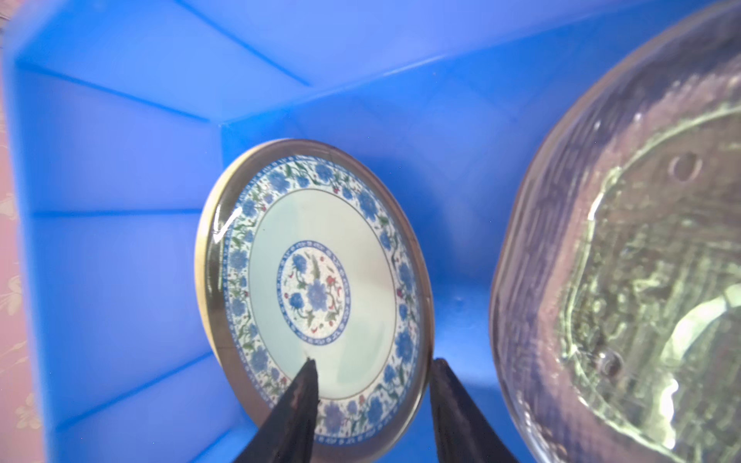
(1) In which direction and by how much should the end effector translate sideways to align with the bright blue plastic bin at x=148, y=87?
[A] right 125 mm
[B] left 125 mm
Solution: [B]
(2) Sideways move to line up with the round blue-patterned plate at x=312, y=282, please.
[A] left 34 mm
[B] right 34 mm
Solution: [A]
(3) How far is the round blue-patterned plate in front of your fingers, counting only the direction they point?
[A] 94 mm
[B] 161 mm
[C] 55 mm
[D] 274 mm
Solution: [C]
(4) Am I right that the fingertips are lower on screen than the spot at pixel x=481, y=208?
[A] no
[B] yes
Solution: [B]
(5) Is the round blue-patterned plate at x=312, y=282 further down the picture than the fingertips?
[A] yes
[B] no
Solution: [B]
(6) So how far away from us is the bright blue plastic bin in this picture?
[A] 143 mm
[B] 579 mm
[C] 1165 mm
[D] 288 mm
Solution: [A]
